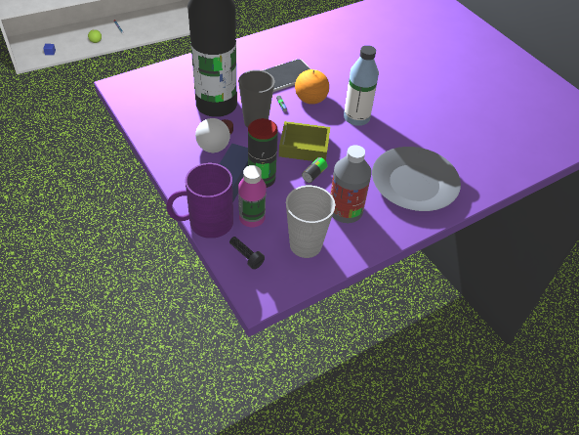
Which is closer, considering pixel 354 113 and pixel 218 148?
pixel 218 148

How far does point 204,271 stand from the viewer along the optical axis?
2155 mm

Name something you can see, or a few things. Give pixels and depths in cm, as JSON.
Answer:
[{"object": "bottle", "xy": [361, 88], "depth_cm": 122.4}, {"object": "plate", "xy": [416, 178], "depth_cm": 120.3}, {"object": "mug", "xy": [207, 209], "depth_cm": 103.1}]

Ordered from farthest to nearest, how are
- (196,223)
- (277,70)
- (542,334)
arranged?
1. (542,334)
2. (277,70)
3. (196,223)

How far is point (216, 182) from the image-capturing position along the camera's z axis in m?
1.09

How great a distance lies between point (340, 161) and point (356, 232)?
13.7cm

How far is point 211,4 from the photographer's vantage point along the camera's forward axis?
110.6cm

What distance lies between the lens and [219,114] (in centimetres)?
129.1

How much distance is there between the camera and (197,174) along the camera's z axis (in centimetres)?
106.3

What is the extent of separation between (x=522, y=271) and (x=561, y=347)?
39.8 centimetres

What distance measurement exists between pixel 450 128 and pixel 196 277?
1131mm

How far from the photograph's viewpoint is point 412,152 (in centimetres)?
123.3

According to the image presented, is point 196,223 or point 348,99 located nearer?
point 196,223

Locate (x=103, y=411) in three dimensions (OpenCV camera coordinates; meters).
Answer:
(-0.542, 0.565, 1.825)

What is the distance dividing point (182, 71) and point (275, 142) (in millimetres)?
411

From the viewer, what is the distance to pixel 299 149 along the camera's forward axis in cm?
120.4

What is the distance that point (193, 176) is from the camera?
3.472ft

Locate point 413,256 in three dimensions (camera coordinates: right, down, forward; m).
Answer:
(0.447, 0.140, 2.240)
